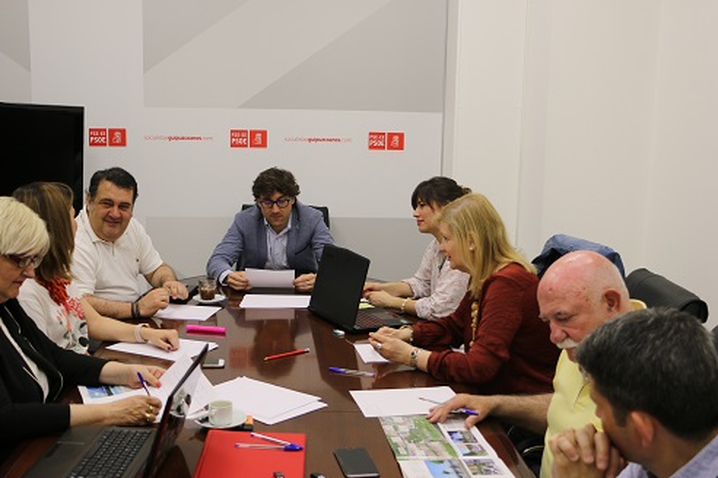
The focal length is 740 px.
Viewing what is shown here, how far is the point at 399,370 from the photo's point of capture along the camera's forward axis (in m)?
2.39

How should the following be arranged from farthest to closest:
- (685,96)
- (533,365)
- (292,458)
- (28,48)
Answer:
(28,48) > (685,96) > (533,365) > (292,458)

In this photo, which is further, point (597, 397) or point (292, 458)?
point (292, 458)

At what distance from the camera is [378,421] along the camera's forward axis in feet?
6.33

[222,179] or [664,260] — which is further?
[222,179]

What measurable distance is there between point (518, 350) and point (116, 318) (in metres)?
1.72

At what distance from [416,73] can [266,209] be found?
1.56 meters

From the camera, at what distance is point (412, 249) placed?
516 cm

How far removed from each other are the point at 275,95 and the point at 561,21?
6.15 ft

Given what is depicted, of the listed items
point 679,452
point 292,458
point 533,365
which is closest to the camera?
point 679,452

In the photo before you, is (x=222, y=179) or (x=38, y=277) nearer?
(x=38, y=277)

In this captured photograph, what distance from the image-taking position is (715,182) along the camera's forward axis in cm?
350

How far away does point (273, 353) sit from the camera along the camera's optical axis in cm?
258

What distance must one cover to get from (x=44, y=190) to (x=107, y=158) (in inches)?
97.7

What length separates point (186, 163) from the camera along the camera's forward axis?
16.1ft

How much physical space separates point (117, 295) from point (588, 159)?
8.78 ft

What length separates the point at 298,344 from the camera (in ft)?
8.88

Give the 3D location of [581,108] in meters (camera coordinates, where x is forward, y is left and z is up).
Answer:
(4.21, -1.26, 0.74)

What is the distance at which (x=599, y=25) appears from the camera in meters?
4.16

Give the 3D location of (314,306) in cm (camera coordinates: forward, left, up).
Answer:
(321, 19, -30)

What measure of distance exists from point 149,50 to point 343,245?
5.92 feet

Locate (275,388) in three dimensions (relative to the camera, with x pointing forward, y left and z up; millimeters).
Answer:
(2177, 250, -445)

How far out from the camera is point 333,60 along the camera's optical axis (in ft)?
16.2
